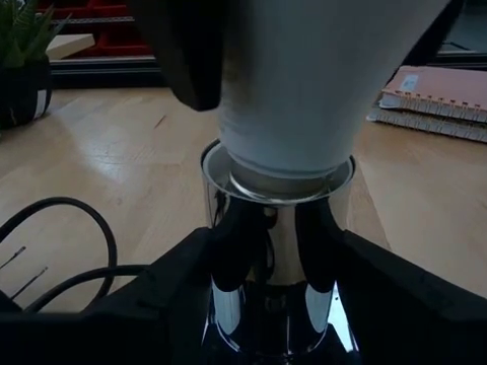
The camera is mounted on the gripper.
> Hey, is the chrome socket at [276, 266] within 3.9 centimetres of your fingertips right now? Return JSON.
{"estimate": true}
